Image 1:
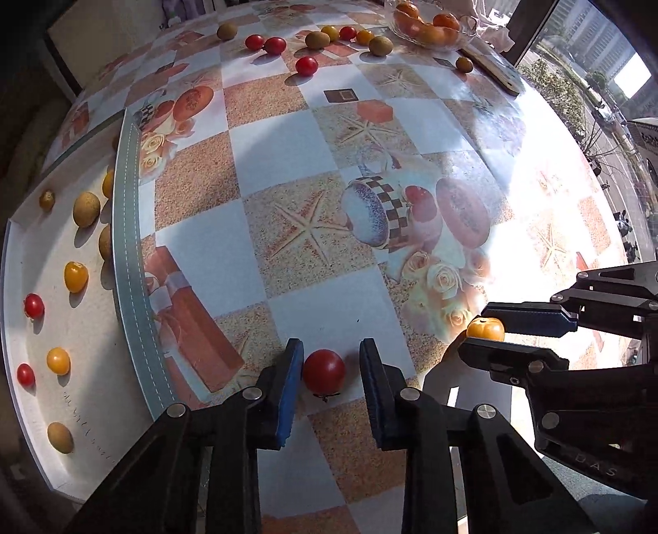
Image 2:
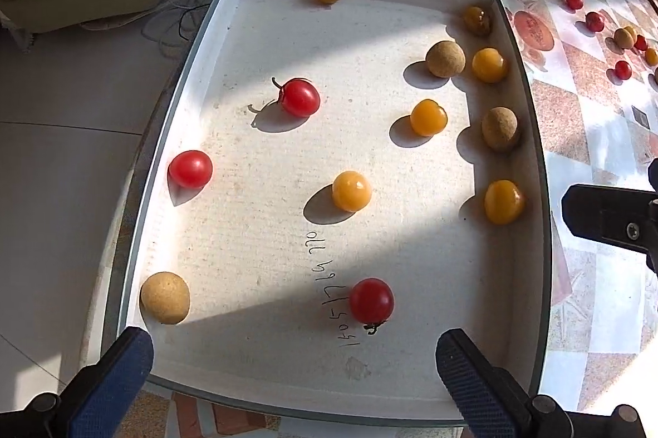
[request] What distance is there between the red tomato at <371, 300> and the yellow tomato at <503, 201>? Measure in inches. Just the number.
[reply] 3.6
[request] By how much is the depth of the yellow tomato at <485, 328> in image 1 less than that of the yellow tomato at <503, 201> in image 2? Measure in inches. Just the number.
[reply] 1.8
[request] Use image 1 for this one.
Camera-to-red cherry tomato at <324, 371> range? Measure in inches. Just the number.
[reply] 4.2
